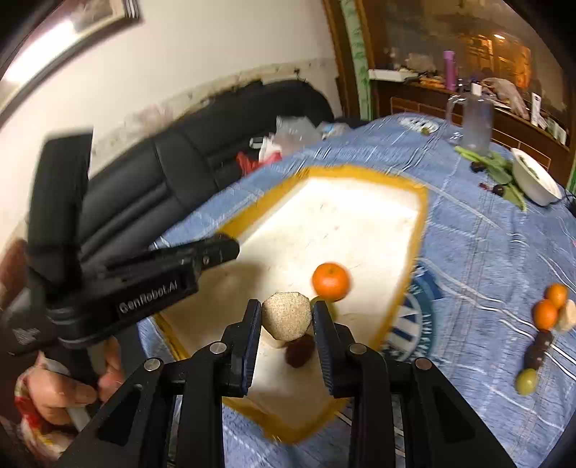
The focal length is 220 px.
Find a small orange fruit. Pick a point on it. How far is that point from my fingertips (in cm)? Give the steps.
Where the fingertips would meet: at (286, 309), depth ~ 12.9 cm
Small orange fruit: at (331, 278), depth ~ 18.5 cm
Ahead = object depth - fingertip depth = 18.5 - 12.9 = 5.6 cm
Right of the fingertips ~ 3.9 cm
Down from the fingertips ~ -1.1 cm
Distance = sqrt(ahead**2 + right**2 + down**2) = sqrt(5.6**2 + 3.9**2 + (-1.1)**2) = 6.9 cm
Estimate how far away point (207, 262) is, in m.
0.152
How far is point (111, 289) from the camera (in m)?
0.073
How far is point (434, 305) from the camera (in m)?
0.167
